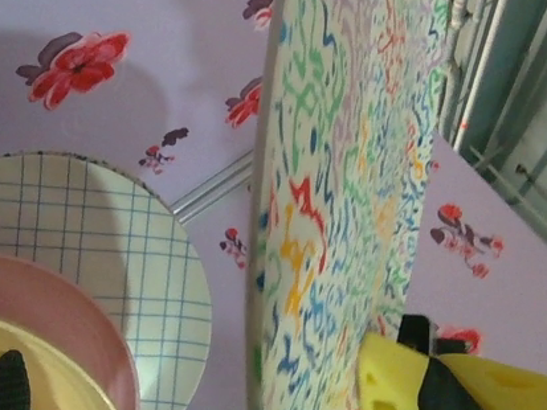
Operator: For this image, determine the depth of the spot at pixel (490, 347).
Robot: Roughly 29.2 inches.
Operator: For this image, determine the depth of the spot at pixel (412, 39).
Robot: Roughly 8.4 inches.
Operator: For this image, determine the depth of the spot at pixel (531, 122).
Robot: Roughly 164.3 inches.
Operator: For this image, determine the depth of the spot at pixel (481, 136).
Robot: Roughly 176.2 inches.
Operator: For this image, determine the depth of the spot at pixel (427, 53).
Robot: Roughly 9.5 inches.
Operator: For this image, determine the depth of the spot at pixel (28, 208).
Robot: Roughly 14.1 inches.
